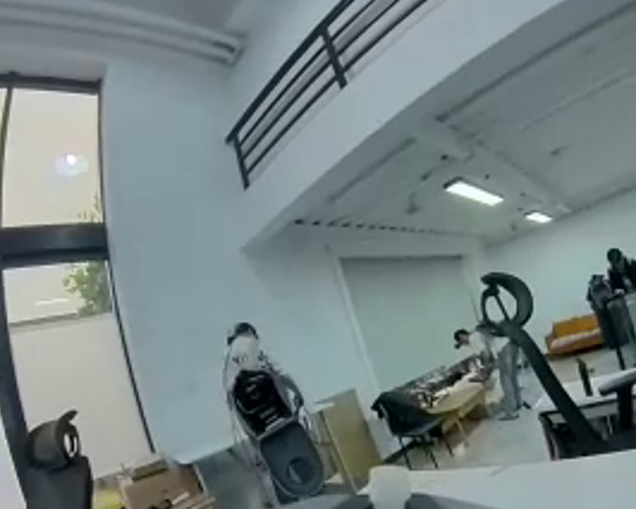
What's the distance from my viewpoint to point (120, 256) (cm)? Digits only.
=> 285.9
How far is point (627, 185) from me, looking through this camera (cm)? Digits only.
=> 391.5
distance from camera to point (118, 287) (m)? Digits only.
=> 2.762
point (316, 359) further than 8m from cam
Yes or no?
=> No
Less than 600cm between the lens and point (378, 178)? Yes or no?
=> Yes
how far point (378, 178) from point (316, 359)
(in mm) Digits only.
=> 1844
